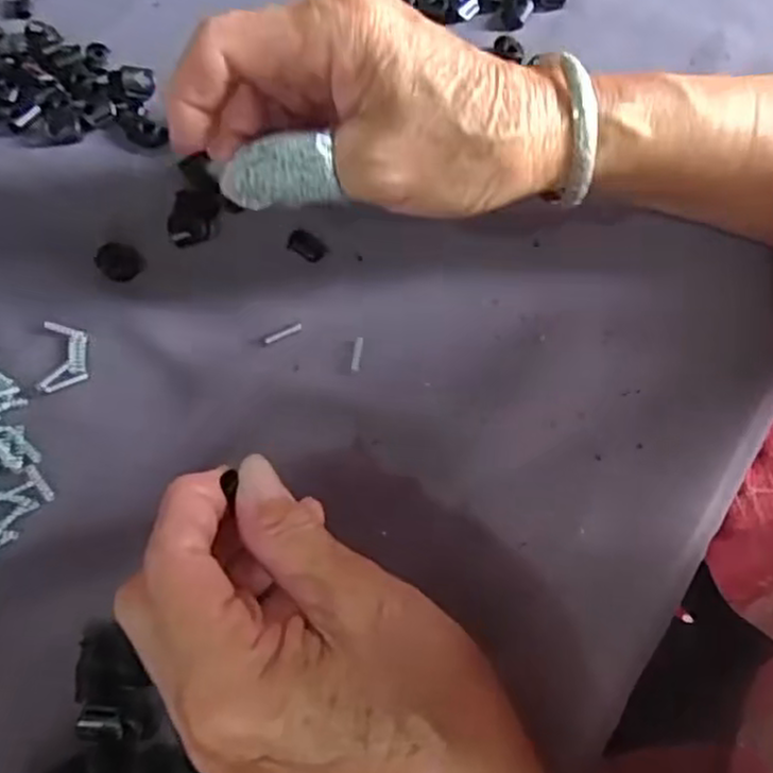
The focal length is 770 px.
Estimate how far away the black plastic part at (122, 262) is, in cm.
31.2
